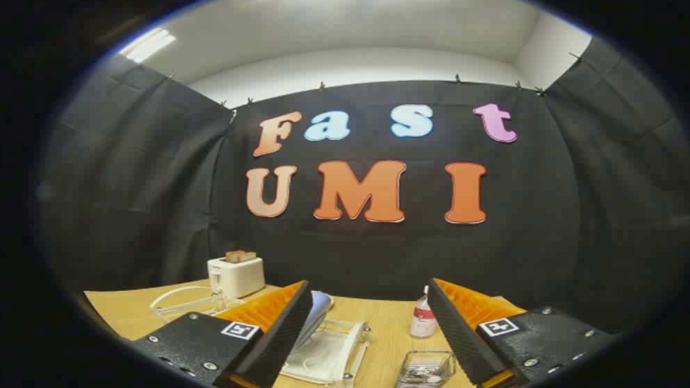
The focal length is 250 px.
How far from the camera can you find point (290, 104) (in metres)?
0.972

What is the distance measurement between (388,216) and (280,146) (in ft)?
1.634

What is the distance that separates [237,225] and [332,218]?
0.421 m

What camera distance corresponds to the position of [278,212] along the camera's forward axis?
87.2cm

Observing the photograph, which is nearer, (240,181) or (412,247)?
(412,247)

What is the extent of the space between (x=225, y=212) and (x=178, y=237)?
0.256 m

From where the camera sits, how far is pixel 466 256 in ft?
2.105

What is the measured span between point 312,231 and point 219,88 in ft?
4.456

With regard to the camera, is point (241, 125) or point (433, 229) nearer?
point (433, 229)

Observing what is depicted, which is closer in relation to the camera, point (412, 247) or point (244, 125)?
point (412, 247)

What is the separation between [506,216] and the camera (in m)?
0.626

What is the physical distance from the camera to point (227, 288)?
0.613 metres

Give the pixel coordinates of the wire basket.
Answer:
(425, 371)

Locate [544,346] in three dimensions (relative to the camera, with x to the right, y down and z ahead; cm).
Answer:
(6.9, 4.9, 5.1)

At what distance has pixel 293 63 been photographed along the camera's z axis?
132.1 cm

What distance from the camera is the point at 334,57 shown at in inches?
49.13

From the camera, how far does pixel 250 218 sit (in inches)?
36.01

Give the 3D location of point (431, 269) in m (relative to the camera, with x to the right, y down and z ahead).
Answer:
(0.246, 0.212, 0.666)
